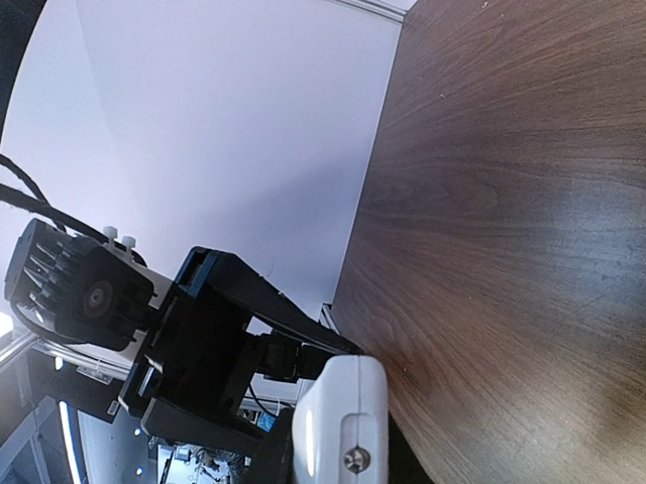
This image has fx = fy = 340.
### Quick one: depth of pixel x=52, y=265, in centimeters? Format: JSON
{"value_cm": 8.6}

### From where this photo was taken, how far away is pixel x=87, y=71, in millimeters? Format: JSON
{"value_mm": 605}

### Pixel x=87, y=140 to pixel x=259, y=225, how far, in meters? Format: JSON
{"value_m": 0.465}

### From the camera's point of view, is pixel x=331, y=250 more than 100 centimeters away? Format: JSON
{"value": false}

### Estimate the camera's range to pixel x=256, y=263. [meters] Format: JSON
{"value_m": 0.743}

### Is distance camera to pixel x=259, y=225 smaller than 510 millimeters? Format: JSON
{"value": false}

